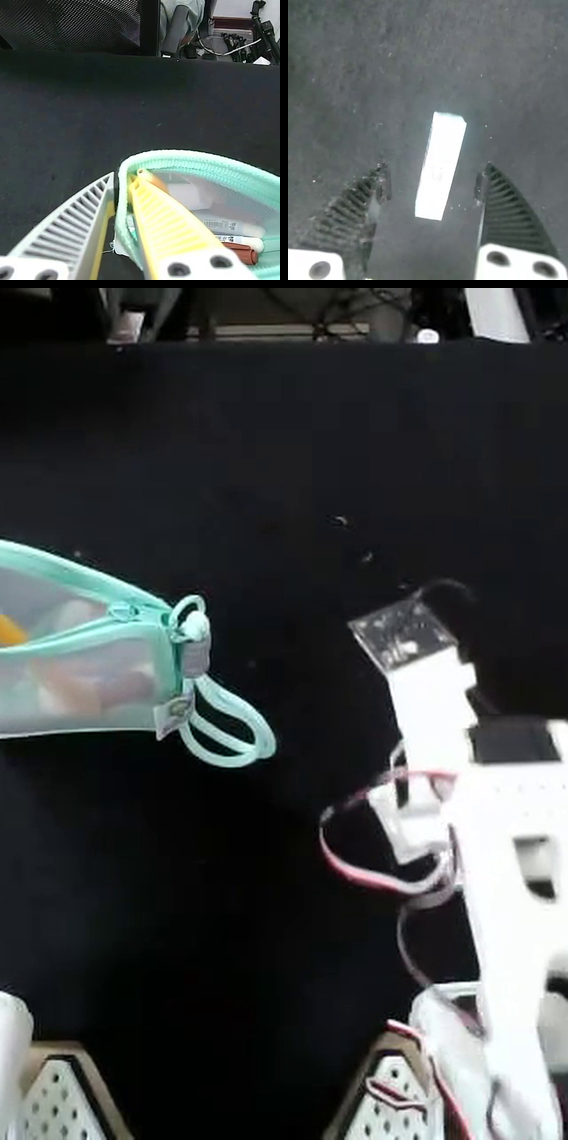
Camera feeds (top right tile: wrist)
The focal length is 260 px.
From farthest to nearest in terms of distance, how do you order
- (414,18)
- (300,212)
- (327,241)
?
(300,212)
(414,18)
(327,241)

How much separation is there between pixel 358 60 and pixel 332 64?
0.046 ft

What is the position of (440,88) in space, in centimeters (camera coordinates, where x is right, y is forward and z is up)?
(0.7, 14.5, 2.8)

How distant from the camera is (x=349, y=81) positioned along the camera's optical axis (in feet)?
0.460

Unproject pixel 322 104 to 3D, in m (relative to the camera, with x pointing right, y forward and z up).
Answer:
(-0.059, 0.143, 0.020)

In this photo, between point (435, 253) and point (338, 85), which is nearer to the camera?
point (338, 85)

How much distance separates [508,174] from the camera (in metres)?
0.167

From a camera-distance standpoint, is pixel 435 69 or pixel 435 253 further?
pixel 435 253

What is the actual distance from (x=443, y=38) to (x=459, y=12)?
0.57 inches

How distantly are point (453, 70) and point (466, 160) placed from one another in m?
0.054

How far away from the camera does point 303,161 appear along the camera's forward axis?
155 mm

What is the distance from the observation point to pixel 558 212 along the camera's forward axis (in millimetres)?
179

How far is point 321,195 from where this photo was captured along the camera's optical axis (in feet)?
0.539

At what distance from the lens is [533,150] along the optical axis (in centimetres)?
16.2

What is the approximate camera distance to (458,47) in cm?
13.8

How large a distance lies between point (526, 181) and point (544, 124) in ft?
0.124

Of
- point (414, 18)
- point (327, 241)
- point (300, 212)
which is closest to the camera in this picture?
point (327, 241)

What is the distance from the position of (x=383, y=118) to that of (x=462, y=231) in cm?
9.3

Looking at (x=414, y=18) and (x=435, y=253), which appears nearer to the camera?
(x=414, y=18)

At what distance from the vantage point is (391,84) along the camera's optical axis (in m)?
0.142

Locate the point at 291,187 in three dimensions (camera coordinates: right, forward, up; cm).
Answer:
(-8.5, 16.1, -3.0)

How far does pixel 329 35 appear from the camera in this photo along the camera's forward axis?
5.18 inches
